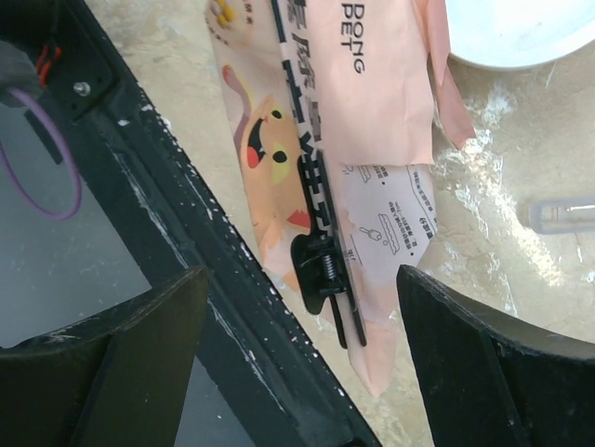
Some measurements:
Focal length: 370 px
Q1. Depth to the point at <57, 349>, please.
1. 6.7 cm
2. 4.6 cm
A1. 1

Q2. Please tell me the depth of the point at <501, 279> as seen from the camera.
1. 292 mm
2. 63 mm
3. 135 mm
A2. 1

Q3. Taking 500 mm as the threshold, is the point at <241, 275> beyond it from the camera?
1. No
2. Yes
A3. 1

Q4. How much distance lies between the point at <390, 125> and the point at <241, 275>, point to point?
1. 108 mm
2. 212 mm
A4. 2

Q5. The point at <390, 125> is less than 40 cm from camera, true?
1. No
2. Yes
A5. 2

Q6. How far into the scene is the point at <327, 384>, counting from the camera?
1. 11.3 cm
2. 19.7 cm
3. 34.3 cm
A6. 3

